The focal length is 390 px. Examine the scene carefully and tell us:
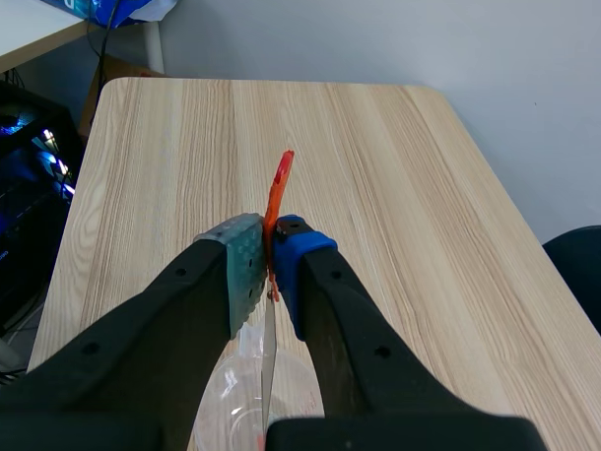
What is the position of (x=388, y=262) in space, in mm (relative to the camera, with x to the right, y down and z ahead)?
(106, 44, 463)

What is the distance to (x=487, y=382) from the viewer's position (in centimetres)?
38.6

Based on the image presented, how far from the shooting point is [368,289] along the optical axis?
0.437m

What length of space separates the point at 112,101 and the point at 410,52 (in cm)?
51.2

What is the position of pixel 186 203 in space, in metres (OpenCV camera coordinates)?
(-0.140, -0.028, 0.478)

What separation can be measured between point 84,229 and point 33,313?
860mm

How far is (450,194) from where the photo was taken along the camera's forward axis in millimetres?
549

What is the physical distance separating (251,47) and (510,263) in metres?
0.656

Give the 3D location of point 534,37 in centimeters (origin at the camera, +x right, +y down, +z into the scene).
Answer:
(37.0, -29.8, 59.2)

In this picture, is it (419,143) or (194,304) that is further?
(419,143)

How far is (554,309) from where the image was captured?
45.0 centimetres

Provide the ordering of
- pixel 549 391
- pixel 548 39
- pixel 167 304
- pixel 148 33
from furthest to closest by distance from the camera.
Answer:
pixel 148 33 > pixel 548 39 > pixel 549 391 > pixel 167 304

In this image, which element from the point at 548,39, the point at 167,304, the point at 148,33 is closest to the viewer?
the point at 167,304

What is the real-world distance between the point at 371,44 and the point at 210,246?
713 mm

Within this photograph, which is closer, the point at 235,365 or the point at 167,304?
the point at 167,304

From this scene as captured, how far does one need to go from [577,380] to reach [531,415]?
0.248 ft

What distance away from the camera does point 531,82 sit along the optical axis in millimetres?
635

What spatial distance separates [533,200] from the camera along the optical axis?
0.773m

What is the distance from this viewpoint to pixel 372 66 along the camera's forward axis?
2.407 ft

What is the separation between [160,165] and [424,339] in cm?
38.9

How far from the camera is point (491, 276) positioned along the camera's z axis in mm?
469

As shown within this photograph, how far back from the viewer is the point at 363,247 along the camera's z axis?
1.543 feet

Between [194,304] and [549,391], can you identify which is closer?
[194,304]
